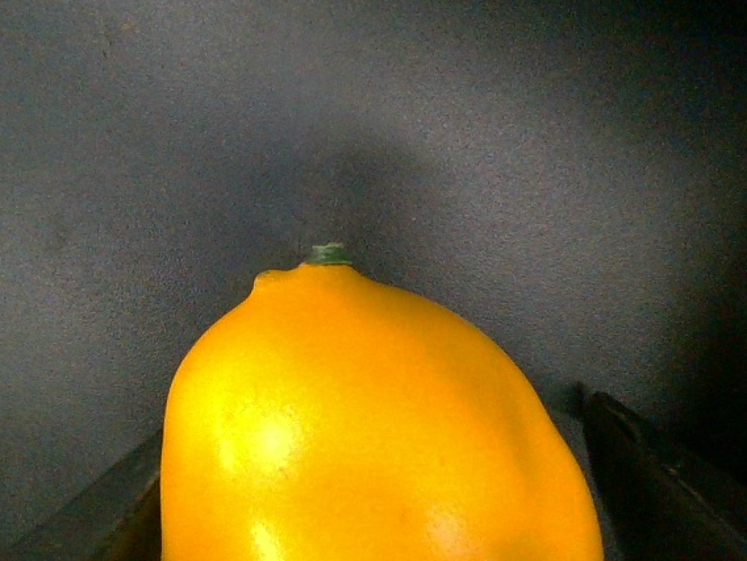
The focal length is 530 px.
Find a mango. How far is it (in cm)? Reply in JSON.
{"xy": [379, 494], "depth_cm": 5.9}
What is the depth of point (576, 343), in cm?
10.4
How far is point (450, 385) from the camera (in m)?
0.065
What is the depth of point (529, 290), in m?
0.102
